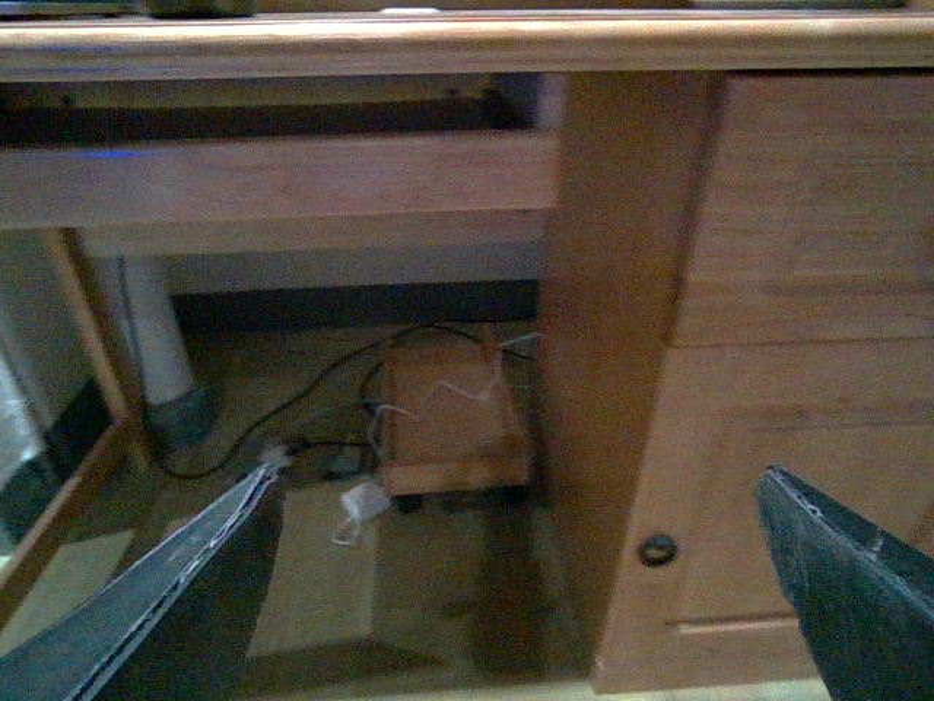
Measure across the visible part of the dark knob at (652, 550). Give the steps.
True size ≈ 3.8 cm
Edge pixels: (639, 550), (676, 550)
Size in the image = 676 - 639 = 37 px
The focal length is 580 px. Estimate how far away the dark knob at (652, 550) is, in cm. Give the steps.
Depth = focal length · true size / size in the image = 580 · 3.8 / 37 = 59.6 cm
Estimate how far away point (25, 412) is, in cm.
88.3
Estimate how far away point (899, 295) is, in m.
0.413
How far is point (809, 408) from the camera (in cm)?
46.9
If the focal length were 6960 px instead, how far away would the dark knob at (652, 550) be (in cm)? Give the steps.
Depth = focal length · true size / size in the image = 6960 · 3.8 / 37 = 714.8 cm
